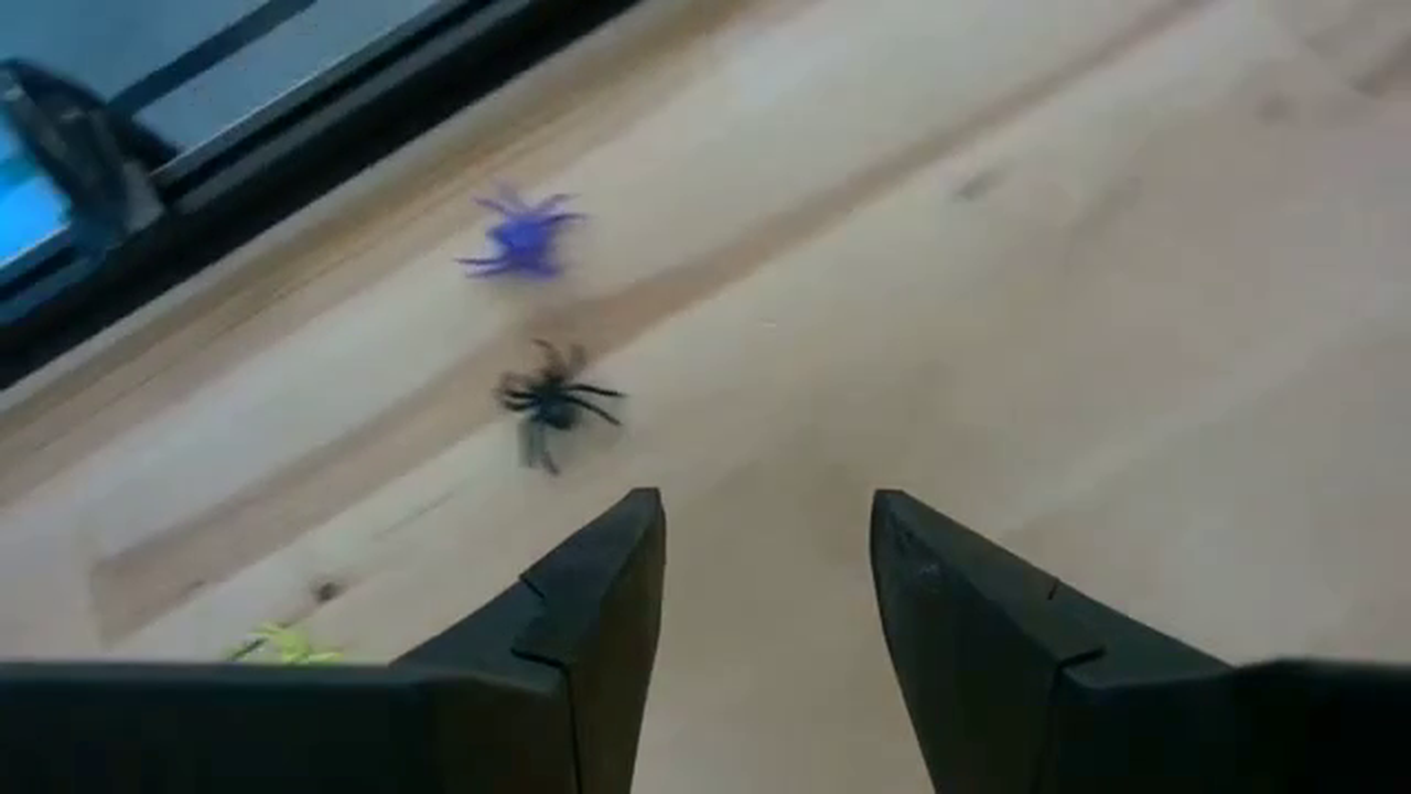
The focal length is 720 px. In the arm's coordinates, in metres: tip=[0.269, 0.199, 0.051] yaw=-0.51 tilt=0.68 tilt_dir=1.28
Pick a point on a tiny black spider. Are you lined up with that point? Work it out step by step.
Tiny black spider: pixel (541, 393)
Where the gripper would land if lowered straight down: (799, 563)
Offset right in the picture ≈ -0.065 m
Offset up in the picture ≈ 0.044 m
Picture right, in the arm's axes = (cos(yaw), sin(yaw)) = (cos(-0.51), sin(-0.51)) = (0.873, -0.488)
Picture up, in the arm's axes = (-sin(yaw), cos(yaw)) = (0.488, 0.873)
Move = offset right · picture right + offset up · picture up = -0.065 · (0.873, -0.488) + 0.044 · (0.488, 0.873) = (-0.035, 0.070) m
Target = tip + move = (0.269, 0.199) + (-0.035, 0.070) = (0.234, 0.269) m
Length of the move = √((-0.035)² + 0.070²) = 0.078 m
Lined up (within 0.02 m)? 0.078 ≥ 0.02, so no
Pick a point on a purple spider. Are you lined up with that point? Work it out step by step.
Purple spider: pixel (525, 230)
Where the gripper would land if lowered straight down: (799, 563)
Offset right in the picture ≈ -0.072 m
Offset up in the picture ≈ 0.092 m
Picture right, in the arm's axes = (cos(yaw), sin(yaw)) = (cos(-0.51), sin(-0.51)) = (0.873, -0.488)
Picture up, in the arm's axes = (-sin(yaw), cos(yaw)) = (0.488, 0.873)
Move = offset right · picture right + offset up · picture up = -0.072 · (0.873, -0.488) + 0.092 · (0.488, 0.873) = (-0.018, 0.115) m
Target = tip + move = (0.269, 0.199) + (-0.018, 0.115) = (0.251, 0.314) m
Length of the move = √((-0.018)² + 0.115²) = 0.116 m
Lined up (within 0.02 m)? 0.116 ≥ 0.02, so no
